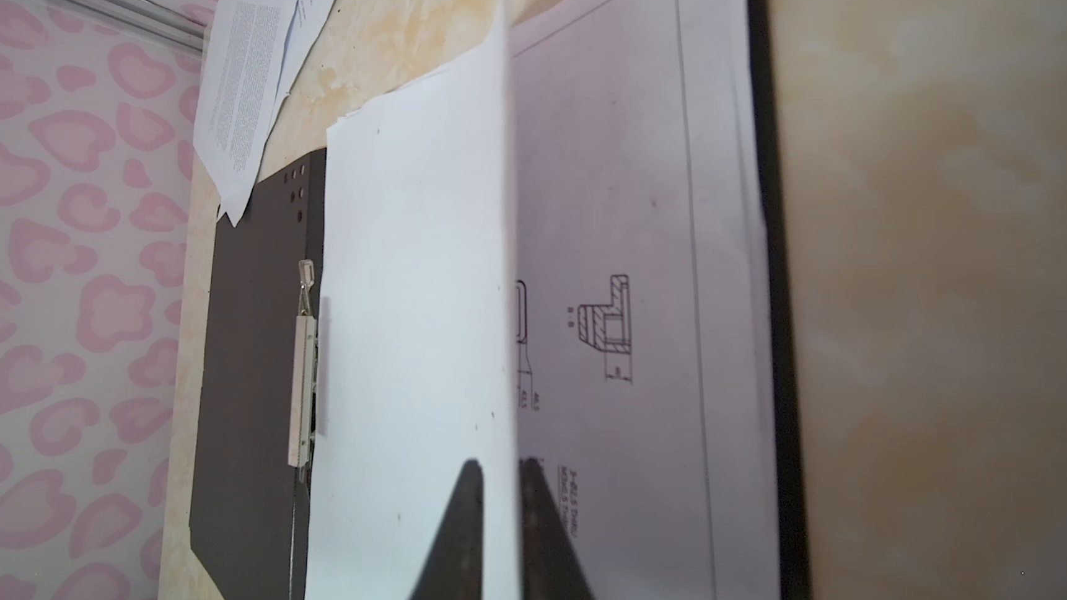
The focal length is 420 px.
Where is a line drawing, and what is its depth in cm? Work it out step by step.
Location: (606, 320)
Edges: (577, 329), (630, 328)
Span in the image = sqrt((630 - 577)**2 + (329 - 328)**2) = 53 px
Physical span ~ 1.6 cm
Distance from the camera = focal length * physical span / span in the image = 420 * 1.6 / 53 = 12.7 cm
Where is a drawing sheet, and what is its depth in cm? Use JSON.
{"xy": [643, 366], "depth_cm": 11.6}
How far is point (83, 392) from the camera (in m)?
0.504
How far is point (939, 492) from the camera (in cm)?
7.8
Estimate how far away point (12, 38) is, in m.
0.494
